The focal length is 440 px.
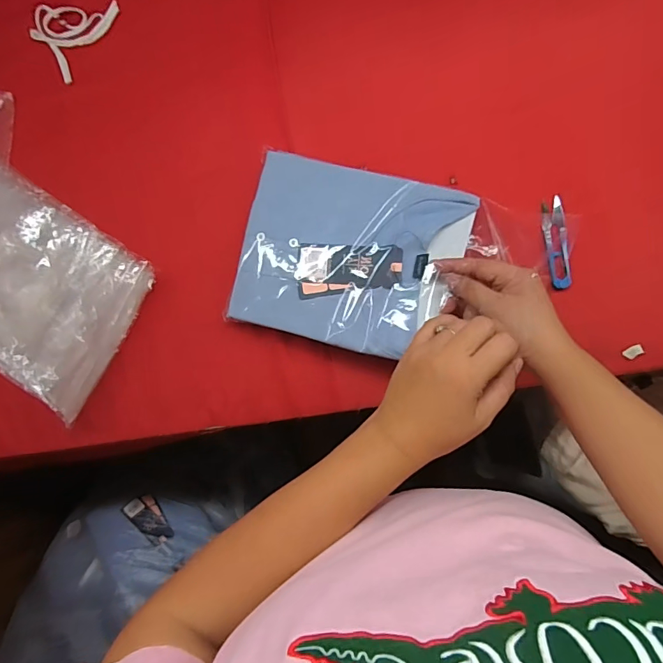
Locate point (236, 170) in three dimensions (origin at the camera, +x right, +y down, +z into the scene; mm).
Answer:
(-126, -211, 593)

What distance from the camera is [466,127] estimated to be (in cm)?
57.0

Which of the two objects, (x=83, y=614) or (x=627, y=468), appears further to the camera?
(x=83, y=614)

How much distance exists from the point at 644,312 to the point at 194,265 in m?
0.536

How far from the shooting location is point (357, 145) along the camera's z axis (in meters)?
0.576

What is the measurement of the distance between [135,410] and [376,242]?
1.249 ft

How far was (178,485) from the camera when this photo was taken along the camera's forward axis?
3.495ft

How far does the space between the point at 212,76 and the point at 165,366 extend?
395 mm

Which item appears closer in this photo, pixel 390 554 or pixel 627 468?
pixel 390 554

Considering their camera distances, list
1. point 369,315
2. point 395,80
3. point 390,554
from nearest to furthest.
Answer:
1. point 390,554
2. point 369,315
3. point 395,80

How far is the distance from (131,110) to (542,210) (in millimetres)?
550

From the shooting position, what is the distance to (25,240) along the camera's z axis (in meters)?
0.605

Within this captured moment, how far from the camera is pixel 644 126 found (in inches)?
20.46

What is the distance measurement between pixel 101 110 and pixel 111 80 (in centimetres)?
4.3

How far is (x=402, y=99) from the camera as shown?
58.6 cm

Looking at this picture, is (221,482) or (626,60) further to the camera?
(221,482)

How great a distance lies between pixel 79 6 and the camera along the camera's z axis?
0.605m

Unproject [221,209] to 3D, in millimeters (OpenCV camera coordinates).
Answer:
(-145, -158, 585)

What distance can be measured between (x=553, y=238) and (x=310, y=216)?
0.925 feet

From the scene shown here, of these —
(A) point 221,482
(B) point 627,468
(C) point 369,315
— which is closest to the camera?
(B) point 627,468

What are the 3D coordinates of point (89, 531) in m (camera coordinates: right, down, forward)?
(-0.504, 0.418, 0.876)

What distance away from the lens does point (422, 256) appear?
19.96 inches

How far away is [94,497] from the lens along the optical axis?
99.0 cm
